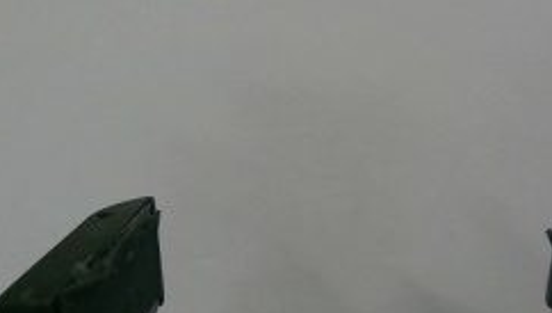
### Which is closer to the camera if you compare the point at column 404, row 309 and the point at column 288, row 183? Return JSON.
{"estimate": "point at column 404, row 309"}

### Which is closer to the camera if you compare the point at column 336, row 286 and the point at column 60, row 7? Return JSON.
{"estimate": "point at column 336, row 286"}

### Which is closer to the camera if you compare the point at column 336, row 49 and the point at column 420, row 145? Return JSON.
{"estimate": "point at column 420, row 145"}

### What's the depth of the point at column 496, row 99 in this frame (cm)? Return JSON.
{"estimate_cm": 16.1}

